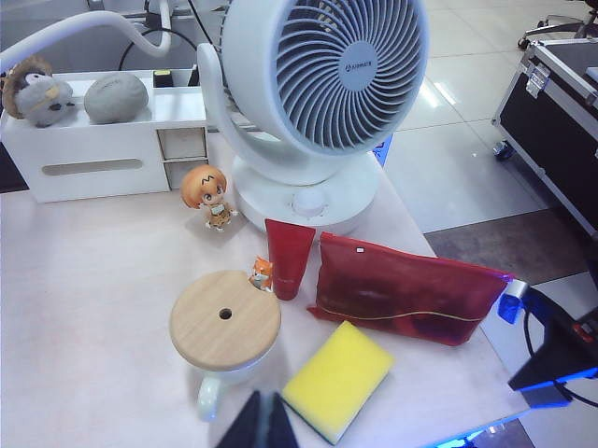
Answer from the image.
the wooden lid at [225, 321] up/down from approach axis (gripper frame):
Down by 7.7 inches
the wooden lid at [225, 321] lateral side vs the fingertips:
Left
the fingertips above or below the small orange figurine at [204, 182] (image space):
Below
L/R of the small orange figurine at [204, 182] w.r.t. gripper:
Left
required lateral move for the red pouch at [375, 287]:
Right
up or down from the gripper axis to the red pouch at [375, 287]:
Down
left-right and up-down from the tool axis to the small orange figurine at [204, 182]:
Left by 4.6 inches, then down by 4.7 inches
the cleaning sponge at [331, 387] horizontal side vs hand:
Right
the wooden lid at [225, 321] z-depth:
15.8 inches
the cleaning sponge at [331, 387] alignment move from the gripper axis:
Right by 1.2 inches, then down by 10.4 inches
